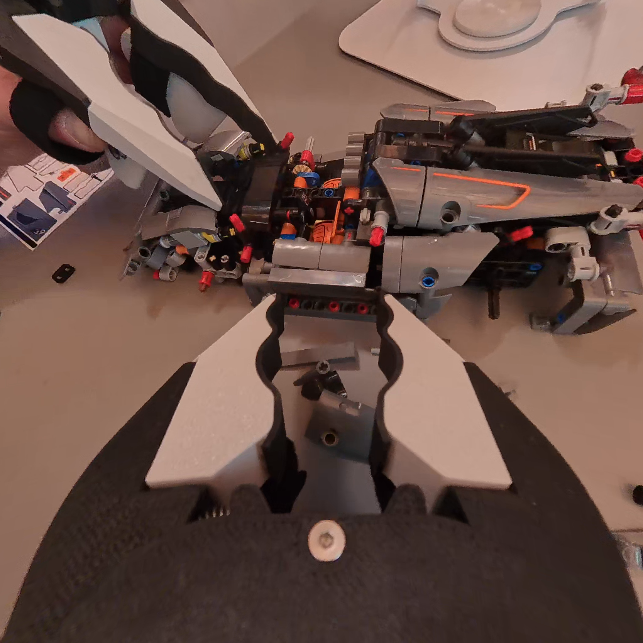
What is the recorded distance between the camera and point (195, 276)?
0.216m

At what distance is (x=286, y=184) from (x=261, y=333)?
109 millimetres

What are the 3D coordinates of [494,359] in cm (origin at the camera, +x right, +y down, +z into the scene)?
(8.6, 1.9, 15.2)

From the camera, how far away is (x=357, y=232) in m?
0.141

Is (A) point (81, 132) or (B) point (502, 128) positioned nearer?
(B) point (502, 128)

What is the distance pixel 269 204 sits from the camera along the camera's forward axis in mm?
164

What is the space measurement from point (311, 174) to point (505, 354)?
142 mm

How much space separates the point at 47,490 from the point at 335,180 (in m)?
0.236

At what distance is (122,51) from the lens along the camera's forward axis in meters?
0.191

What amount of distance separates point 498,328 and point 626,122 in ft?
0.537

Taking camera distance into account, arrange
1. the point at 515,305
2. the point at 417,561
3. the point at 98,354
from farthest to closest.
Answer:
the point at 98,354 > the point at 515,305 > the point at 417,561

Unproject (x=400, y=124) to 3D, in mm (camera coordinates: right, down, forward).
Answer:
(35, -87, 138)

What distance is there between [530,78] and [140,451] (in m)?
0.311

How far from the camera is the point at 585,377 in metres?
0.140

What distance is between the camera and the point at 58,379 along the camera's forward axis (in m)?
0.206

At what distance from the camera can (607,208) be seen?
0.116 meters

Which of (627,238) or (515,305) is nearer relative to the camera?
(627,238)

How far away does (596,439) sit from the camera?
13.0 centimetres

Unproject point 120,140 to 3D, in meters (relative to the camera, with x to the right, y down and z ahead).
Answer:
(-0.094, -0.085, 0.150)

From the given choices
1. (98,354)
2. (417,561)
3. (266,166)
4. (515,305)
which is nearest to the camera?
(417,561)

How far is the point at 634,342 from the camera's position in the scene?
141 mm

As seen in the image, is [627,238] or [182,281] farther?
[182,281]

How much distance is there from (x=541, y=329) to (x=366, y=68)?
259mm
